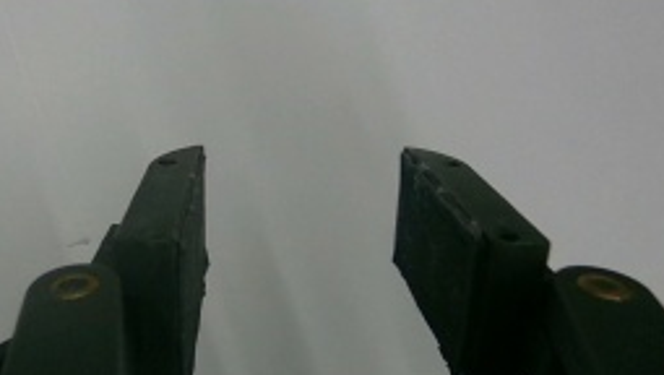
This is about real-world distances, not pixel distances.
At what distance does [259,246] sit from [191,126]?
0.138 feet

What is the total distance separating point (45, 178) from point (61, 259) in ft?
0.08

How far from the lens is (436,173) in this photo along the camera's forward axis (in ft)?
0.32

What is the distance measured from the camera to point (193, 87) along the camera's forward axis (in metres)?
0.17

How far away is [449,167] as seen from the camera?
0.10 meters

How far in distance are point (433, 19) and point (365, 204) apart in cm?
7.5

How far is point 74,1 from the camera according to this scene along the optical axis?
0.16m

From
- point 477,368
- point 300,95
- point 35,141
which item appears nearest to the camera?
point 477,368

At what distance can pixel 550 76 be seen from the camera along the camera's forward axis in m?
0.22

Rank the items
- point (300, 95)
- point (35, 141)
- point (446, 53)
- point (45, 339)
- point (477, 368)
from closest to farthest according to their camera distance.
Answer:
point (45, 339) → point (477, 368) → point (35, 141) → point (300, 95) → point (446, 53)

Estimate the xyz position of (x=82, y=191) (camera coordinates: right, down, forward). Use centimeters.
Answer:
(-7.2, 0.1, 15.5)

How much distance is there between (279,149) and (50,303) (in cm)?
11.9

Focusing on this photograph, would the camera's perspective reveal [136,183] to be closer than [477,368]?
No

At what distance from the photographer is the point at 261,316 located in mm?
168

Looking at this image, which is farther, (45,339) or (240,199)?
(240,199)

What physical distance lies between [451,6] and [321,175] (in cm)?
8.5

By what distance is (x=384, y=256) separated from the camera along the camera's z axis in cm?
18.5

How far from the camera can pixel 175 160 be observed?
100 mm

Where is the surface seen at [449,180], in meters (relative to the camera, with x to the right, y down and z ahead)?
(0.018, -0.001, 0.093)

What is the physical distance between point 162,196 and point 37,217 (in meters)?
0.09

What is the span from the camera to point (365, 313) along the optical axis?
18.0 centimetres

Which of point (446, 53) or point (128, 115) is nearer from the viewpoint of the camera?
point (128, 115)

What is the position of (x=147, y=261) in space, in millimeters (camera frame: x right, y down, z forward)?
(-24, 10, 72)
